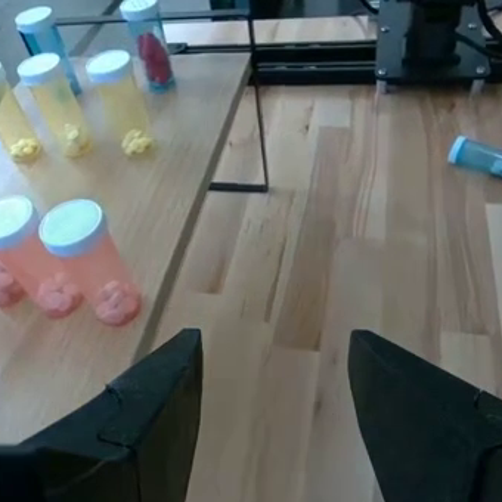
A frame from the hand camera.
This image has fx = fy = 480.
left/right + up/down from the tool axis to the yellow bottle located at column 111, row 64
left 0.089m, then up 0.074m
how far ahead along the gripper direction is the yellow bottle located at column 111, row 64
0.215m
